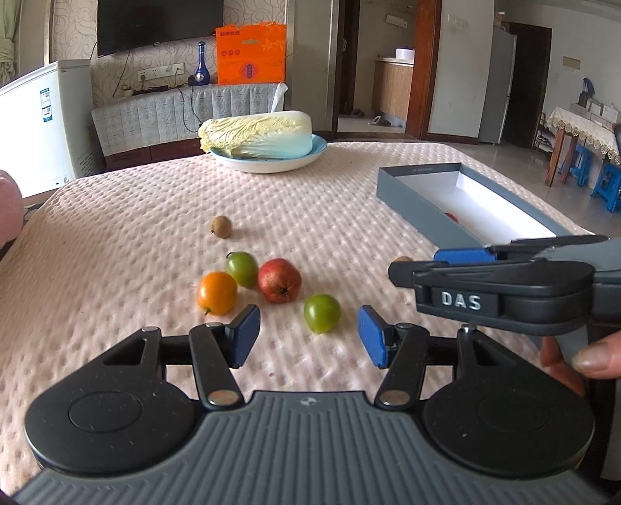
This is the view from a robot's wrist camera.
Q: If a caption for this image read 'the small brown fruit near (221, 225) is on the left, the green fruit near (322, 309) is on the right', would the caption contain an error?
A: no
Q: A rope from the camera is just long enough to reach the red fruit near (279, 277). Would it reach the cabbage too?
A: no
Q: Going left to right through the image, is the green fruit near (322, 309) the first of the small brown fruit near (221, 225) and the green fruit near (322, 309) you would count?
A: no
